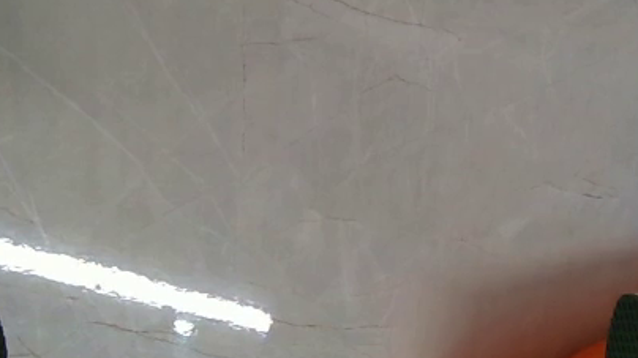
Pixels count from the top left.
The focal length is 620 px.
Q1. sideways + vertical offset from gripper axis to the marble @ 297,52
A1. left 0.1 centimeters, up 1.6 centimeters

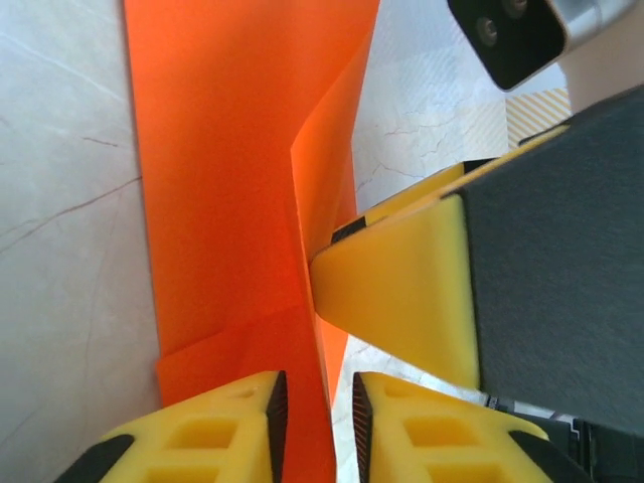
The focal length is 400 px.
Q2. sideways + vertical offset from gripper axis to the orange sheet @ 247,85
A2. left 1.9 centimeters, up 6.4 centimeters

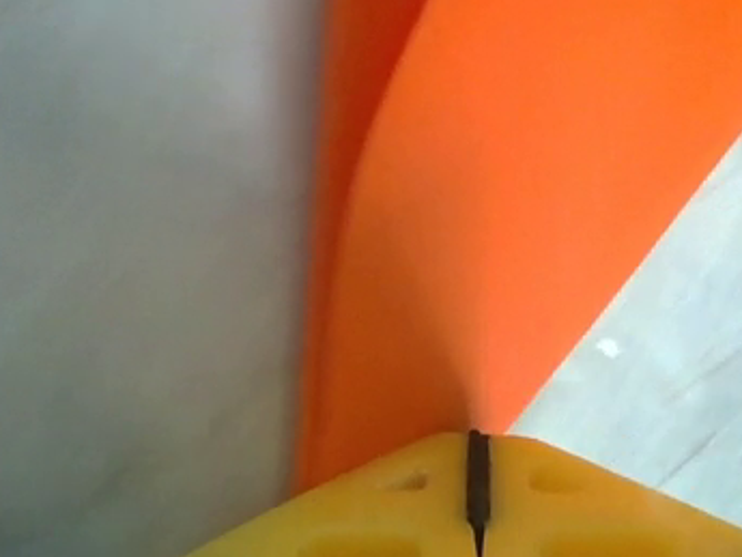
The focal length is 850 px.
Q3. sideways + vertical offset from gripper axis to the orange sheet @ 543,76
A3. right 0.6 centimeters, up 4.4 centimeters

